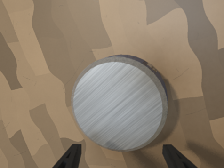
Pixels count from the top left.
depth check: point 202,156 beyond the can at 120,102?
yes
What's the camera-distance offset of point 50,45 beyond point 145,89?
5.2 cm
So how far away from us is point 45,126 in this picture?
24.0 cm
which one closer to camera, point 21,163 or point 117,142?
point 117,142
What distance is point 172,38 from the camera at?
18.7 cm
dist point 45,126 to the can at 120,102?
11.2 cm
